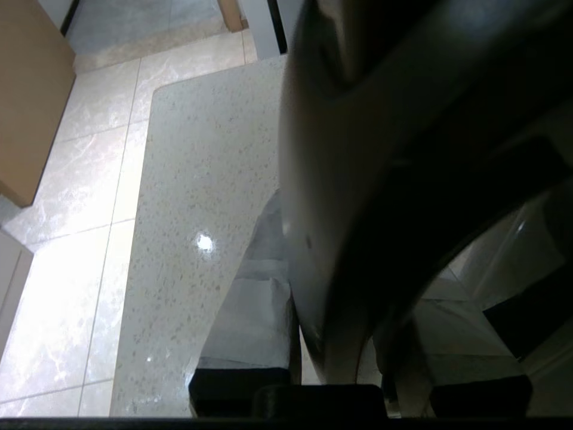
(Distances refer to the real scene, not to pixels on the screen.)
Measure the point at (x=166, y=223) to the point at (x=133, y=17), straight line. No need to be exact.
Estimated: 2.8m.
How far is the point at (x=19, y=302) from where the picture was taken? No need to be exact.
The camera is 1.4m from the point at (x=19, y=302).
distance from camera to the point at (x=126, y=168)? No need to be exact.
About 1.7m from the camera.
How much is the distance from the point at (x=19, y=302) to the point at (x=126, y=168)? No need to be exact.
Around 0.6m, point to point.
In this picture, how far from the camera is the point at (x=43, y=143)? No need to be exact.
Close to 1.8m.
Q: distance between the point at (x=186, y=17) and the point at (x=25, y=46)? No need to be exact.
That's roughly 0.9m.
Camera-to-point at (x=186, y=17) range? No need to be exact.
The depth is 2.4m.
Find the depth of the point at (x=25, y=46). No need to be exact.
Looks like 1.9m.
